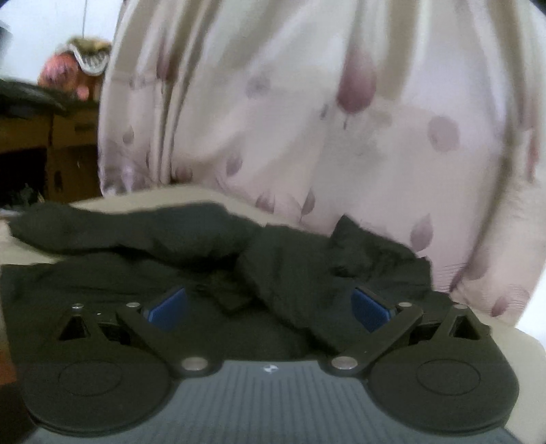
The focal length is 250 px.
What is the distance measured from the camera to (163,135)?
0.733m

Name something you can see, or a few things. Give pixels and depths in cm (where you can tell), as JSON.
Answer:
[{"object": "counter", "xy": [204, 196]}, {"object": "dark garment", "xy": [273, 252], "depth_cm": 31.8}]

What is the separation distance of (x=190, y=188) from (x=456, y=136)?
715 mm

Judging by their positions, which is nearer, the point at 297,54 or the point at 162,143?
the point at 297,54

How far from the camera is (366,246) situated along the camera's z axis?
500mm

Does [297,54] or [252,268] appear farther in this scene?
[297,54]

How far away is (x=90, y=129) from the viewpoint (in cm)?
79.2

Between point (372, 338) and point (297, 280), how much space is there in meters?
0.247

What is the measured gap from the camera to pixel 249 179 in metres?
0.708

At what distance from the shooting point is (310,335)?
0.274 metres

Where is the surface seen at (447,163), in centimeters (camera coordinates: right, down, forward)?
(38.7, -14.7, 43.9)

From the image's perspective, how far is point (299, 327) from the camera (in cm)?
27.5

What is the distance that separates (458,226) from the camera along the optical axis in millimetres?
461

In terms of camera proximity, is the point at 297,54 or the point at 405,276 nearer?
the point at 405,276

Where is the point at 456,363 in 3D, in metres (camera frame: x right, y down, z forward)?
(0.049, 0.034, 0.046)

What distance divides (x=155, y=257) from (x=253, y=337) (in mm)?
157

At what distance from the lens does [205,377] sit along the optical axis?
0.051 meters

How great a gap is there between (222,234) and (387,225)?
404mm
